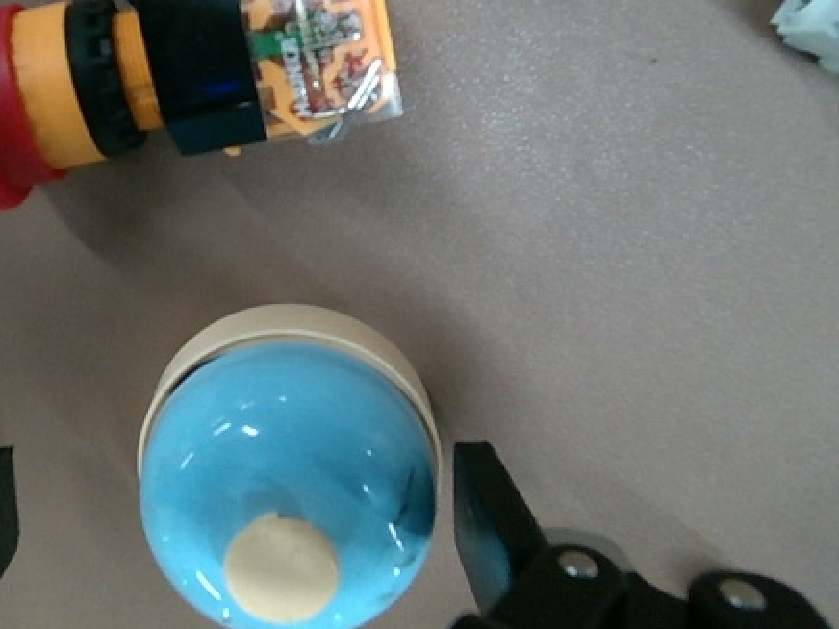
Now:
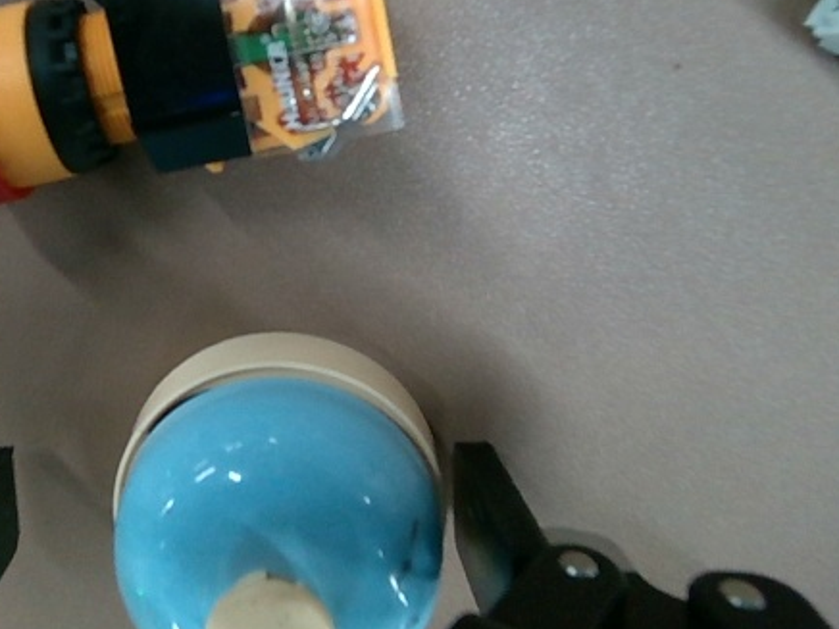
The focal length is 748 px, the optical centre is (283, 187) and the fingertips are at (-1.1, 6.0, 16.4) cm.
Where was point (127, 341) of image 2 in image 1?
[150, 311]
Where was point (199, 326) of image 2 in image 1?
[216, 297]
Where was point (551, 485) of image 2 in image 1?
[537, 446]
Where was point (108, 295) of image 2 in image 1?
[133, 268]
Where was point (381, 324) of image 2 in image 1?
[382, 296]
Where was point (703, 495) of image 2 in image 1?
[677, 454]
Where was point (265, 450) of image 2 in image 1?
[276, 407]
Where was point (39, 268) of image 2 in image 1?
[69, 243]
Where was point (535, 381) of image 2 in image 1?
[524, 350]
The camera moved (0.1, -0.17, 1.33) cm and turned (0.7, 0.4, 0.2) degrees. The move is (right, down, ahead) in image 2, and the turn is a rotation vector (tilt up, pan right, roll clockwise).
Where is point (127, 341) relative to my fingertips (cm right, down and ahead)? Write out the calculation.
Same point in image 1: (150, 311)
Lens distortion: small
Without the rotation = (150, 311) rotated by (-0.7, -0.4, -0.2) degrees = (145, 321)
Disparity in y = 321 − 341 = -20 px
Pixels from centre = 321 − 187 = 134 px
Depth = (focal length × move down − pixels from centre × move ahead) ÷ disparity = (748 × (-0.17) − 134 × 1.33) ÷ (-20) = (-127.16 − 178.22) ÷ (-20) = -305.38 ÷ (-20) = 15.3 cm
Right of the camera = (x − centre x) × depth ÷ focal length = (127 − 283) × 15.3 ÷ 748 = -3.2 cm
Down from the camera = (y − centre y) × depth ÷ focal length = (341 − 187) × 15.3 ÷ 748 = 3.2 cm
Offset = (right, down, depth) − fingertips = (-3.2, 3.2, 15.3) − (-1.1, 6.0, 16.4) = (-2.1, -2.8, -1.1) cm
If I closed now, would that point be between the fingertips? no
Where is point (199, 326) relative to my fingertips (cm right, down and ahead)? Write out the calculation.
Same point in image 1: (216, 297)
Lens distortion: small
Without the rotation = (216, 297) rotated by (-0.7, -0.4, -0.2) degrees = (211, 307)
Disparity in y = 307 − 326 = -19 px
Pixels from centre = 307 − 187 = 120 px
Depth = (focal length × move down − pixels from centre × move ahead) ÷ disparity = (748 × (-0.17) − 120 × 1.33) ÷ (-19) = (-127.16 − 159.6) ÷ (-19) = -286.76 ÷ (-19) = 15.1 cm
Right of the camera = (x − centre x) × depth ÷ focal length = (199 − 283) × 15.1 ÷ 748 = -1.7 cm
Down from the camera = (y − centre y) × depth ÷ focal length = (326 − 187) × 15.1 ÷ 748 = 2.8 cm
Offset = (right, down, depth) − fingertips = (-1.7, 2.8, 15.1) − (-1.1, 6.0, 16.4) = (-0.6, -3.2, -1.3) cm
If I closed now, would that point be between the fingertips? no
